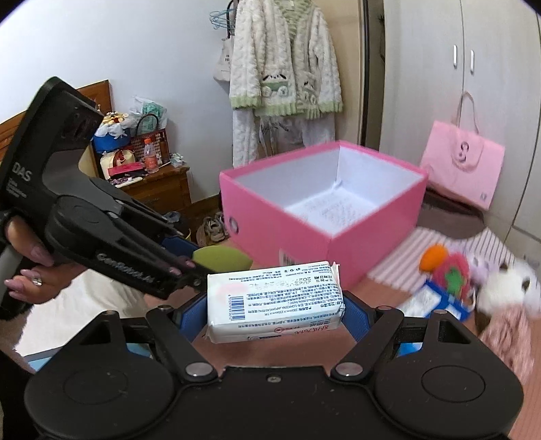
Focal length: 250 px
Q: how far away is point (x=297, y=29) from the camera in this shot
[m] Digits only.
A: 0.924
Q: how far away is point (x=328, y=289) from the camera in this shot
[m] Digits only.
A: 0.126
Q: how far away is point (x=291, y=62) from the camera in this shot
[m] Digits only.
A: 0.987
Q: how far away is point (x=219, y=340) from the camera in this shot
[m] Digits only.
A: 0.115
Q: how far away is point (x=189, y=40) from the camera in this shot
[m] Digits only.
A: 1.196
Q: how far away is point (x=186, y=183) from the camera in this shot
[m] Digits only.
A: 1.258
